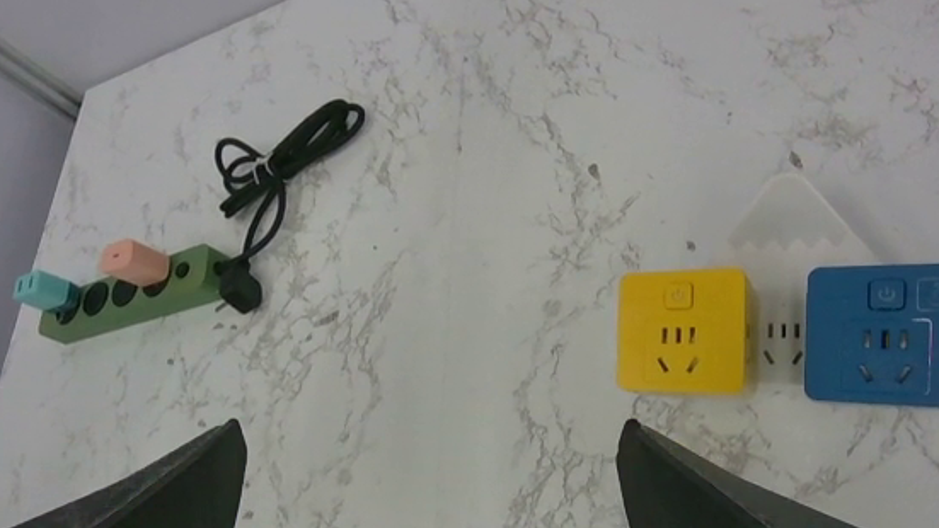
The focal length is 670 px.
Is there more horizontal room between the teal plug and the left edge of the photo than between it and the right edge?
No.
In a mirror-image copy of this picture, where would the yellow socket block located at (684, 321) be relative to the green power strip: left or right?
Left.
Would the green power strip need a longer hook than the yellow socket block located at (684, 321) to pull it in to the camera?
Yes.
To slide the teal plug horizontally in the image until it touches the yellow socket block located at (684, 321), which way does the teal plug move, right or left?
Right.
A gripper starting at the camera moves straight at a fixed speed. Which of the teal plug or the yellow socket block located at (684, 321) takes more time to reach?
The teal plug.
